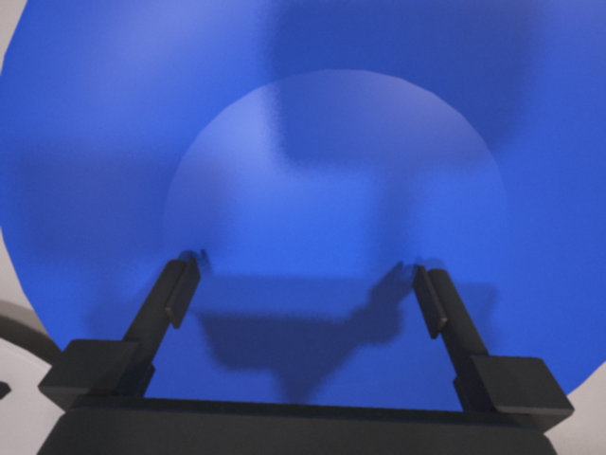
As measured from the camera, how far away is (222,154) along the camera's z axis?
11.1cm

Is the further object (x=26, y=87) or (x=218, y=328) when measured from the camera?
(x=218, y=328)

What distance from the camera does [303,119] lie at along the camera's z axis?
10.6 centimetres

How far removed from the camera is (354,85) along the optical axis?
0.102m

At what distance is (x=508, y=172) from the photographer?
111mm

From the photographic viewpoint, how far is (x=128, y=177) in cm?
11.1

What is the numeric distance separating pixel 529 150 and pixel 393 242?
2.38 inches

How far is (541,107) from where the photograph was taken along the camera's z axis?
0.323 feet

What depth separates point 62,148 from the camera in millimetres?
102

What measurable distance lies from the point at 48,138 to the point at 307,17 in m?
0.099

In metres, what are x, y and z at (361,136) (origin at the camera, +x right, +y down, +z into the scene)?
(0.022, -0.035, 0.108)

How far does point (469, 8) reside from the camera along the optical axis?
87 mm

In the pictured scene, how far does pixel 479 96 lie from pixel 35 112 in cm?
15.4

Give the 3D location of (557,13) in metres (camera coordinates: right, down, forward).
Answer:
(0.077, -0.065, 0.086)

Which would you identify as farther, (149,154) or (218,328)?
(218,328)

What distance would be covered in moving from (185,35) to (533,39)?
0.112 meters
